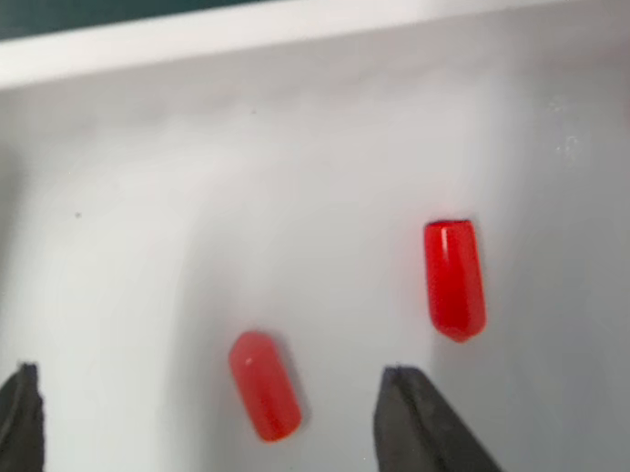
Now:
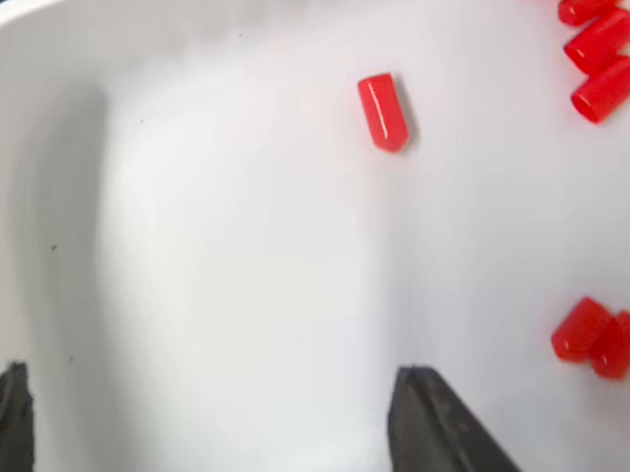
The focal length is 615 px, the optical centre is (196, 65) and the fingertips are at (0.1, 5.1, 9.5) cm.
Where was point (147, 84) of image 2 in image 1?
[95, 160]
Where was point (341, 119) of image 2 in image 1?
[385, 266]
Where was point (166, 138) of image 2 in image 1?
[113, 245]
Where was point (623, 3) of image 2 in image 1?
out of view
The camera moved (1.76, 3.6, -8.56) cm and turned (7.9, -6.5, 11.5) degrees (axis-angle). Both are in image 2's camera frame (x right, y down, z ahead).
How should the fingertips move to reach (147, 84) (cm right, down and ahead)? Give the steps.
Match in image 1: (95, 160)
Lens distortion: small
Corrected for the turn = (95, 160) rotated by (-7.9, 6.5, -11.5) degrees = (193, 259)
Disparity in y = 259 - 84 = 175 px
Pixels from centre = 259 - 65 = 194 px
Depth = (focal length * move down - pixels from centre * move ahead) / disparity = (615 * 3.6 - 194 * (-8.56)) / 175 = (2214 - (-1660.64)) / 175 = 3874.64 / 175 = 22.1 cm
Right of the camera = (x - centre x) * depth / focal length = (147 - 196) * 22.1 / 615 = -1.8 cm
Down from the camera = (y - centre y) * depth / focal length = (84 - 65) * 22.1 / 615 = 0.7 cm
From the fingertips = (right, down, depth) - fingertips = (-1.8, 0.7, 22.1) - (0.1, 5.1, 9.5) = (-1.9, -4.4, 12.6) cm
Between the fingers? no
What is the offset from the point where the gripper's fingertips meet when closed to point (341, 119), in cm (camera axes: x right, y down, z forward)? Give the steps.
Match in image 1: (385, 266)
Lens distortion: small
Corrected for the turn = (385, 266) rotated by (-7.9, 6.5, -11.5) degrees = (527, 322)
Disparity in y = 322 - 119 = 203 px
Pixels from centre = 322 - 65 = 257 px
Depth = (focal length * move down - pixels from centre * move ahead) / disparity = (615 * 3.6 - 257 * (-8.56)) / 203 = (2214 - (-2199.92)) / 203 = 4413.92 / 203 = 21.7 cm
Right of the camera = (x - centre x) * depth / focal length = (341 - 196) * 21.7 / 615 = 5.1 cm
Down from the camera = (y - centre y) * depth / focal length = (119 - 65) * 21.7 / 615 = 1.9 cm
From the fingertips = (right, down, depth) - fingertips = (5.1, 1.9, 21.7) - (0.1, 5.1, 9.5) = (5.0, -3.2, 12.2) cm
Between the fingers? no
